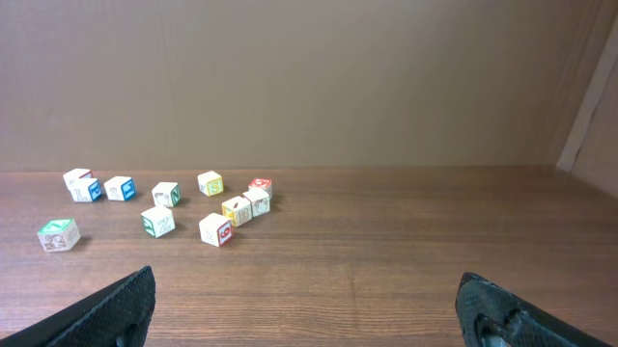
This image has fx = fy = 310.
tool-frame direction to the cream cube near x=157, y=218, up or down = Down.
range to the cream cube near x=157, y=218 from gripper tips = 38.7cm.
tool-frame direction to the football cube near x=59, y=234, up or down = Down.
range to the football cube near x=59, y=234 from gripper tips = 43.4cm.
